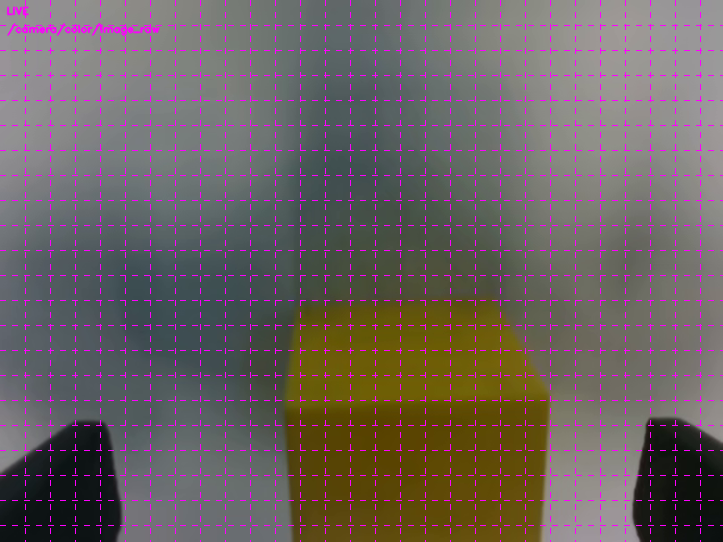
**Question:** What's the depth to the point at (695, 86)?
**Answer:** 13.2 centimeters

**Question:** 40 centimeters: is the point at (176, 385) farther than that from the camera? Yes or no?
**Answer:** no

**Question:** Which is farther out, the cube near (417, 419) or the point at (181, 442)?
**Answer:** the point at (181, 442)

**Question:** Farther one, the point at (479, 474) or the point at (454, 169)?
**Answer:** the point at (454, 169)

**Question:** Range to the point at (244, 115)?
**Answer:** 13.1 centimeters

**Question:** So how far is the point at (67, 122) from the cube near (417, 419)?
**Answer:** 8.6 centimeters

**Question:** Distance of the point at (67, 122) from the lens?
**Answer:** 13.0 centimeters

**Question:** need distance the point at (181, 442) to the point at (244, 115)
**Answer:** 7.3 centimeters

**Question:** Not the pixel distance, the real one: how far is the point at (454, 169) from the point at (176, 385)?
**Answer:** 7.5 centimeters

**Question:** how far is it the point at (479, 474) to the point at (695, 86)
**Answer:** 8.4 centimeters

